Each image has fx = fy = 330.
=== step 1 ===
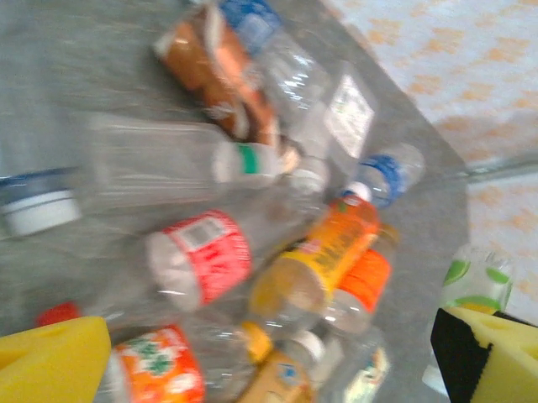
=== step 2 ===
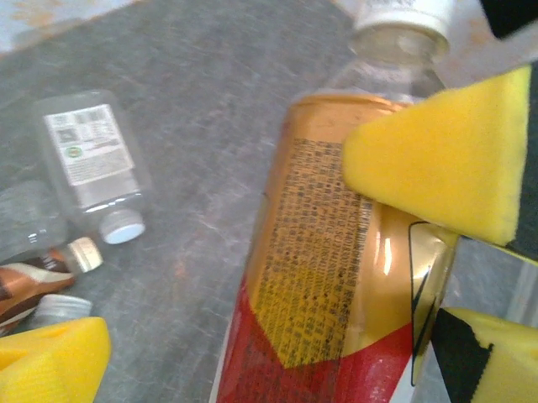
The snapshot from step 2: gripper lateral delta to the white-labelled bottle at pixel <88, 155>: left 0.180 meters
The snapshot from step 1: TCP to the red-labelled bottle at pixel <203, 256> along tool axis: 0.107 meters
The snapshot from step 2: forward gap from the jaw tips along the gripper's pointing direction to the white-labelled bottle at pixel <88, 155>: 0.242 meters
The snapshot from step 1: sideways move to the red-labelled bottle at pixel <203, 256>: left 0.043 meters
